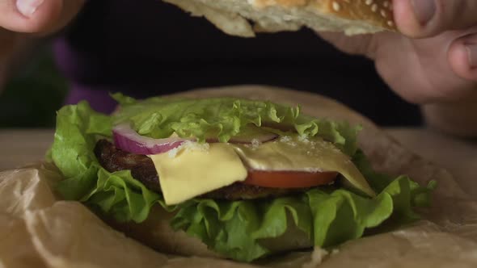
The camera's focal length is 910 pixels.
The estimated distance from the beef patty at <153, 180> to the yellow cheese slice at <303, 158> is 6.4 cm.
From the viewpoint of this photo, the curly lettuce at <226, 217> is 37.3 cm away.
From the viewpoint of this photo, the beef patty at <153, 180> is 38.5 cm away.
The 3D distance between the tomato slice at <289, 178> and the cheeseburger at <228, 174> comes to 2.8 cm.
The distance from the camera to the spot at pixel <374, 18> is 39.8 cm.
